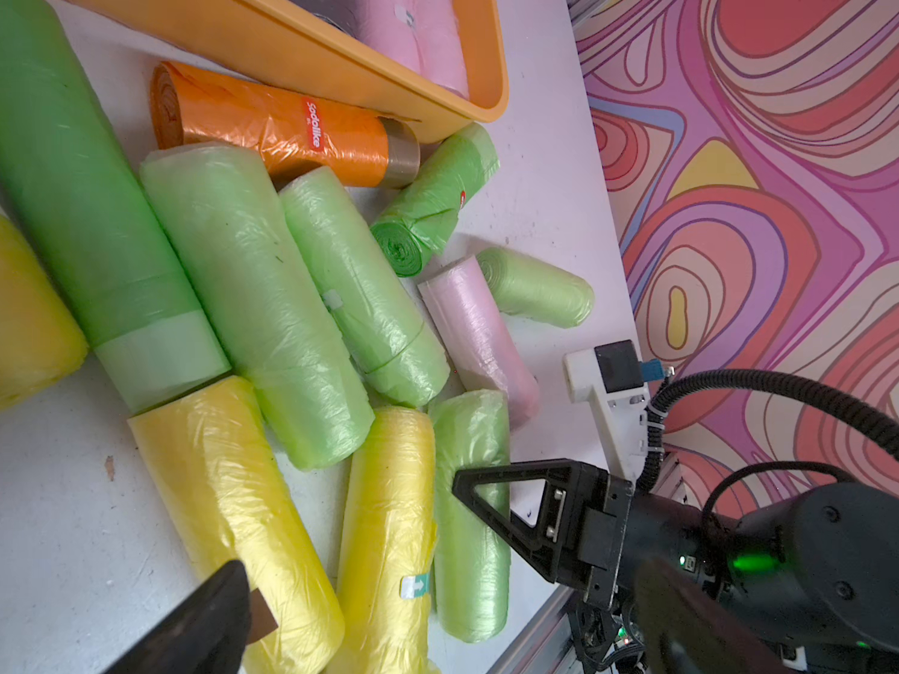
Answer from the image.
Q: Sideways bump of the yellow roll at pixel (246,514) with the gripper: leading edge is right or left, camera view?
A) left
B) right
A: A) left
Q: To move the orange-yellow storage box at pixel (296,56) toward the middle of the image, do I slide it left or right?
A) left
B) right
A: B) right
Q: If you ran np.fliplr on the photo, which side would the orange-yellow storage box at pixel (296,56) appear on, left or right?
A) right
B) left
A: A) right
